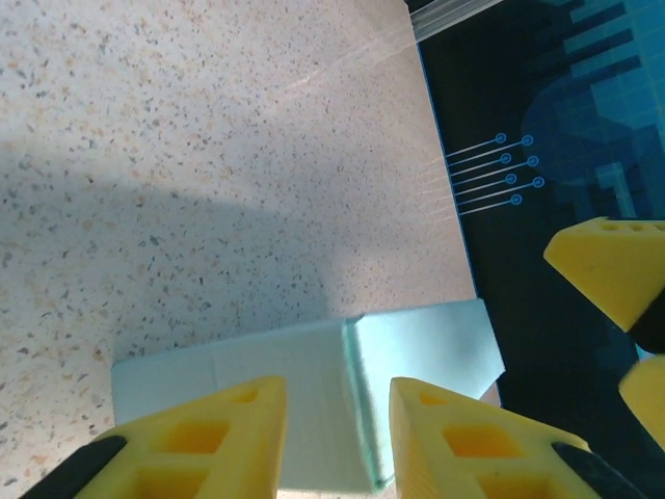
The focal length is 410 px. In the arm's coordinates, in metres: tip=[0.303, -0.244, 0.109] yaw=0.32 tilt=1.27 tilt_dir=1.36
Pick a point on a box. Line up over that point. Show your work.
Box: pixel (312, 374)
Going straight down, the gripper lands at: (331, 398)
Gap right in the image ≈ 0.001 m
Gap up in the image ≈ 0.006 m
Image right, in the arm's axes = (cos(yaw), sin(yaw)) = (cos(0.32), sin(0.32)) = (0.949, 0.315)
Image up, in the arm's axes = (-sin(yaw), cos(yaw)) = (-0.315, 0.949)
Move = gap right × image right + gap up × image up = 0.001 × (0.949, 0.315) + 0.006 × (-0.315, 0.949) = (-0.001, 0.006) m
Goal = tip + move = (0.303, -0.244) + (-0.001, 0.006) = (0.302, -0.238) m
Length of the move = √((-0.001)² + 0.006²) = 0.006 m
Lined up to begin with (within 0.02 m)? 0.006 < 0.02, so yes
